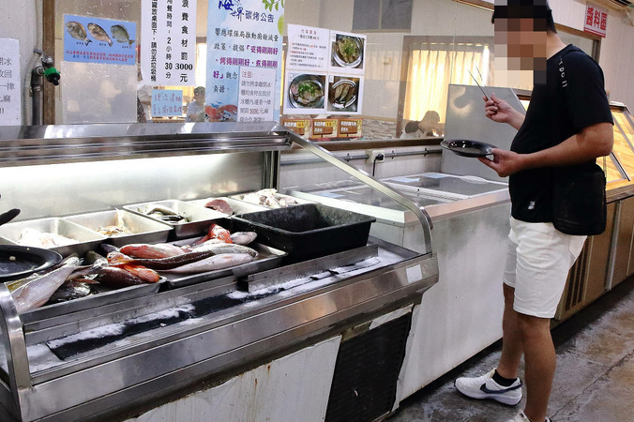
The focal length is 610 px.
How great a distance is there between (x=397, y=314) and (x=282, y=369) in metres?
0.61

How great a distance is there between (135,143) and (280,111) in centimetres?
108

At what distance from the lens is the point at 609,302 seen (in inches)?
189

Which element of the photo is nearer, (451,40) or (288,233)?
(288,233)

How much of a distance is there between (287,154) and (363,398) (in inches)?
51.2

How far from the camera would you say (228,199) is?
2.65m

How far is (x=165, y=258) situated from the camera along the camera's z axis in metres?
1.83

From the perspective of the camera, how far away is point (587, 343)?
392 cm

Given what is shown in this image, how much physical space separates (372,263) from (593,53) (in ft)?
17.7

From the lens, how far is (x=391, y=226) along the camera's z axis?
99.6 inches

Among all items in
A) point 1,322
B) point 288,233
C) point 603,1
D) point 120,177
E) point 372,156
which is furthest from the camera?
point 603,1

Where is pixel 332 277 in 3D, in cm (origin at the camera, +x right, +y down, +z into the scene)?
(5, 22, 208)

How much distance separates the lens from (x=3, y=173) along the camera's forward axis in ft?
6.84

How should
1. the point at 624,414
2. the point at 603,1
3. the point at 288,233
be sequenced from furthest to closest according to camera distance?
the point at 603,1 → the point at 624,414 → the point at 288,233

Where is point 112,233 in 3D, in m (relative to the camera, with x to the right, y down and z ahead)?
(-0.70, 0.08, 2.14)

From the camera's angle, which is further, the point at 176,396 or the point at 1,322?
the point at 176,396

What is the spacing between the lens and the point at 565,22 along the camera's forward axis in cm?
557

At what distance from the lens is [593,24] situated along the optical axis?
6.10 metres

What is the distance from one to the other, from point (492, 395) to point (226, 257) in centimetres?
182

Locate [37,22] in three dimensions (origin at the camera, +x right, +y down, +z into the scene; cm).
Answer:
(-96, -65, 213)

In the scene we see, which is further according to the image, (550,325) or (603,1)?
(603,1)

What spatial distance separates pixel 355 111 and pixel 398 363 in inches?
66.2

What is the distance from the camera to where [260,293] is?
1902 millimetres
